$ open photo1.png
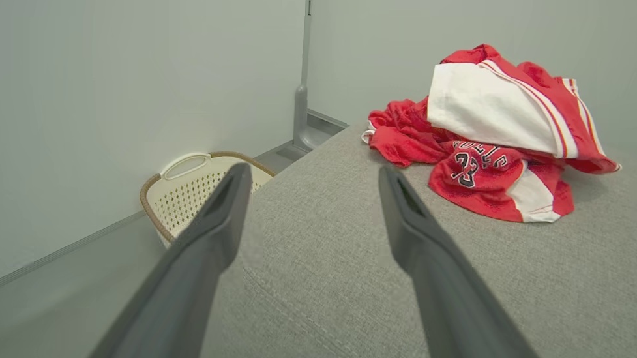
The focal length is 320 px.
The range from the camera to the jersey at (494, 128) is 0.321 m.
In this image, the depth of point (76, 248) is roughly 0.625 m.
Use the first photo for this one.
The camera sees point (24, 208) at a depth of 0.477 m.
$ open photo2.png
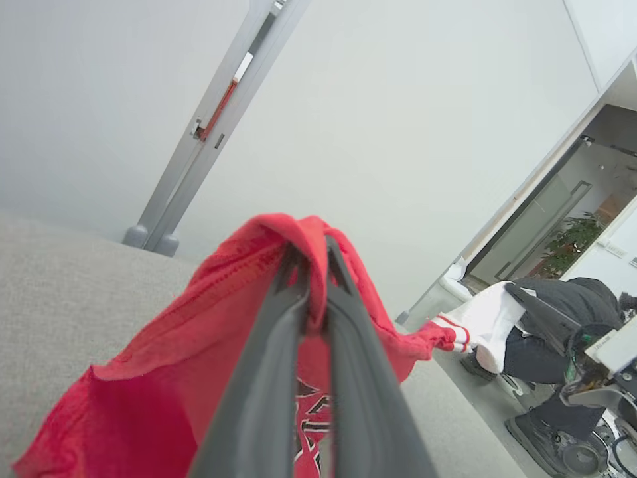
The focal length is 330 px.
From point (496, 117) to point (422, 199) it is 0.296 m.
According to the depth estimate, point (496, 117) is 0.901 m from the camera.
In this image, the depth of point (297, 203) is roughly 0.798 m.
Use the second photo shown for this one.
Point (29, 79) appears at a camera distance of 0.467 m.
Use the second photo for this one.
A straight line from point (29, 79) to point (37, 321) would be 0.460 m long.
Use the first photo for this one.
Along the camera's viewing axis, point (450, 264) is 0.073 m out.
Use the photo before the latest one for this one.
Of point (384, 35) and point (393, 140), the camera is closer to point (393, 140).
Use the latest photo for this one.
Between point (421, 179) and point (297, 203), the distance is 0.370 m.
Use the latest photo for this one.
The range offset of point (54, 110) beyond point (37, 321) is 0.263 m.
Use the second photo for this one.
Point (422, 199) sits 0.968 m from the camera.
